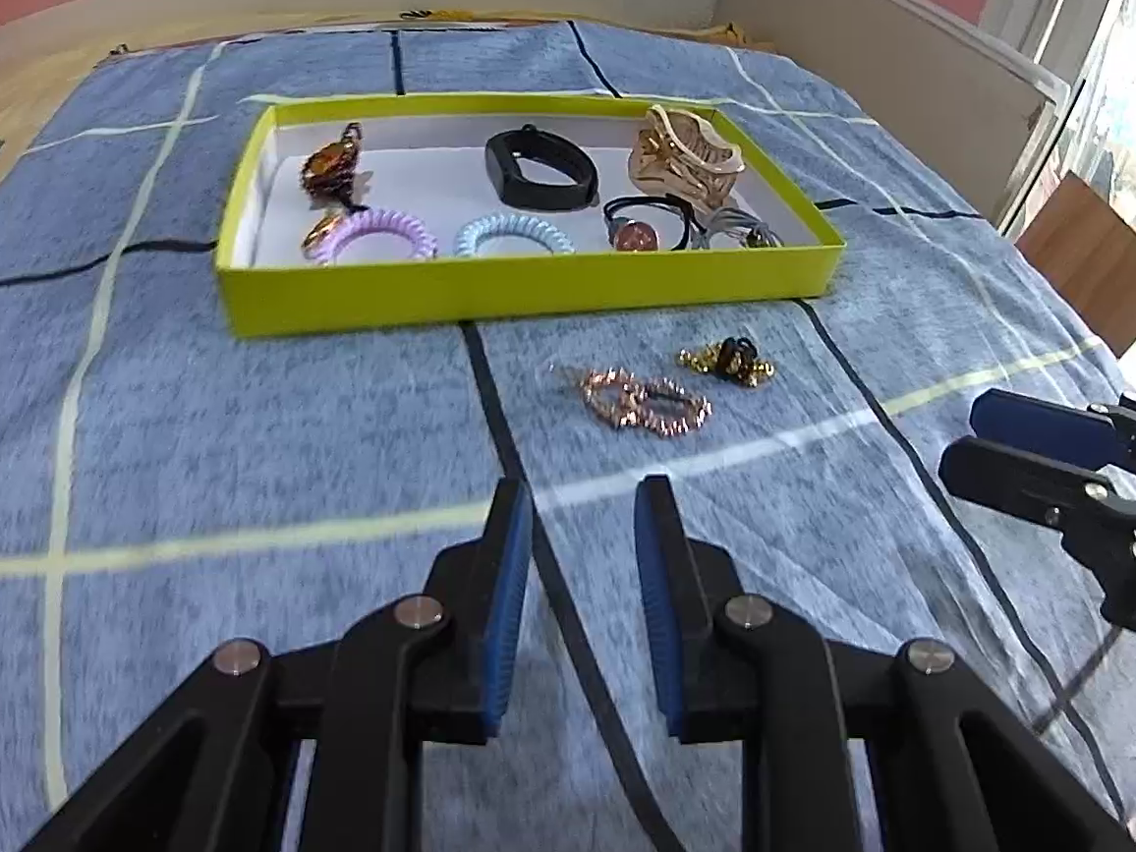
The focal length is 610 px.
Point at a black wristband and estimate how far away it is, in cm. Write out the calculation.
Location: (536, 144)
Edge pixels: (486, 168), (595, 168)
Span in pixels = 595 - 486 = 109 px
True span ≈ 5.8 cm
Distance = focal length × true span / span in pixels = 610 × 5.8 / 109 = 32.5 cm
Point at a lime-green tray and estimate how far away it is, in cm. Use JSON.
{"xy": [344, 296], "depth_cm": 20.7}
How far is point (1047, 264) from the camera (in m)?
0.80
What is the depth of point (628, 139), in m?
0.36
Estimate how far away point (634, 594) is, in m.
0.17
